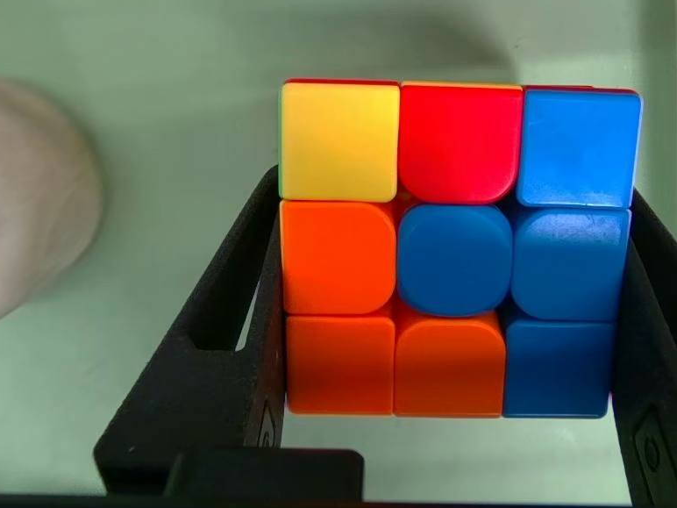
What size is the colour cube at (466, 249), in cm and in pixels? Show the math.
Actual size ≈ 5.8 cm
Opposite edges: (281, 245), (626, 253)
Size in pixels = √((626 - 281)² + (253 - 245)²) = 345 px
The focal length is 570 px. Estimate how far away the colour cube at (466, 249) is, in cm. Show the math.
Depth = focal length × actual size / size in pixels = 570 × 5.8 / 345 = 9.6 cm
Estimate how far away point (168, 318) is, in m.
0.164
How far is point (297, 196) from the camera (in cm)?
9.5
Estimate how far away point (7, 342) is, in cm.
16.5
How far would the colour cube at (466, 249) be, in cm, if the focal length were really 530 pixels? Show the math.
Depth = focal length × actual size / size in pixels = 530 × 5.8 / 345 = 8.9 cm
